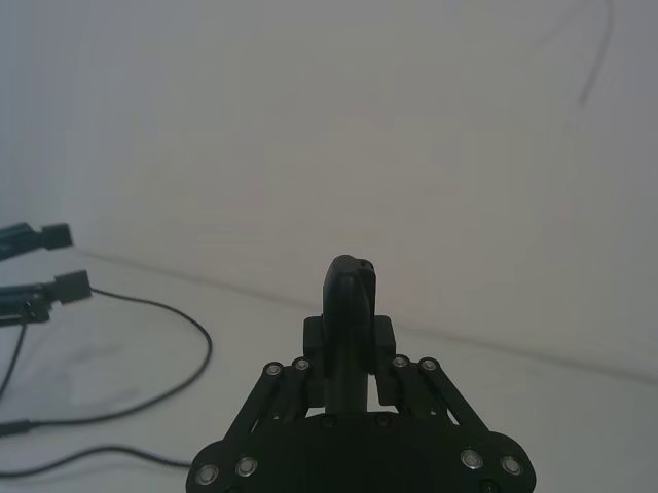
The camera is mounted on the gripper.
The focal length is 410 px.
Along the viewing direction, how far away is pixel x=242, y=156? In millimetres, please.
502 millimetres or so.
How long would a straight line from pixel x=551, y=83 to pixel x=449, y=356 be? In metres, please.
Around 0.299 metres.
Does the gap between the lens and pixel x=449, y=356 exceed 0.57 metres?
no
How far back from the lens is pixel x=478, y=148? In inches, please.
I'd say 16.7 inches.
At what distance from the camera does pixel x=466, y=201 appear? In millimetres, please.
About 452 millimetres.
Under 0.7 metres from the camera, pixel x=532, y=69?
yes
